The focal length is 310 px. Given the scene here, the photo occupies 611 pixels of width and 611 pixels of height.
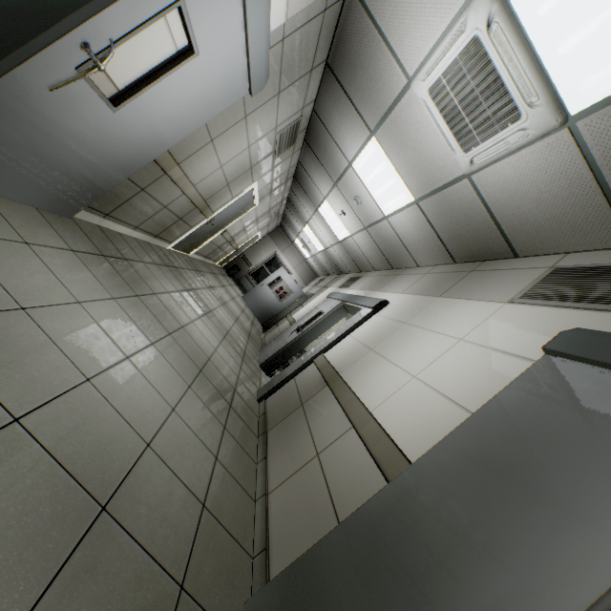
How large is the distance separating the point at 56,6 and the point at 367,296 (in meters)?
4.93

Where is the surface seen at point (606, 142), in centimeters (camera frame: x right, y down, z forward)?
(185, -100, 188)

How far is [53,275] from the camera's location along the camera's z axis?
81.7 inches

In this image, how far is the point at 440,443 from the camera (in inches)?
65.7

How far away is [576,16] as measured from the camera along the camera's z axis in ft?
5.36

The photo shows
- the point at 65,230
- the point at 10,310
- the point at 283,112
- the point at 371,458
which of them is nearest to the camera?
the point at 10,310

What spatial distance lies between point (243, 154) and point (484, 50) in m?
3.25

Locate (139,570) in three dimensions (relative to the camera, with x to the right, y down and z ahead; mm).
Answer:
(-670, 1072, 1236)

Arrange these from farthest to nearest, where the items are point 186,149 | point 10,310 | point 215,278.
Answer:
1. point 215,278
2. point 186,149
3. point 10,310

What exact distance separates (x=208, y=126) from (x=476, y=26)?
2.49 meters

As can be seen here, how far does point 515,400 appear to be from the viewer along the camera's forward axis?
1.60m

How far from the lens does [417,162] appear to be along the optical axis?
3.44 metres

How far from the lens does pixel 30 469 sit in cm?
113

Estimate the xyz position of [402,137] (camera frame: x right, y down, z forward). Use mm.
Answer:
(1075, -1860, 3391)

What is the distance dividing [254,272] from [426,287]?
1142 cm

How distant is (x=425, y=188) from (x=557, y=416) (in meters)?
2.94

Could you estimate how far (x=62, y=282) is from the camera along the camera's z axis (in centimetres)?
211

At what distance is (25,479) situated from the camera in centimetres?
109

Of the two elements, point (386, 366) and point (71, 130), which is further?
point (386, 366)

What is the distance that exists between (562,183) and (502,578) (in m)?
2.51

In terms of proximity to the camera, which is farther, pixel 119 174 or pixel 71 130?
pixel 119 174

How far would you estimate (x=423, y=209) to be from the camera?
154 inches

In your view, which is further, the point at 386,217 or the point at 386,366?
the point at 386,217
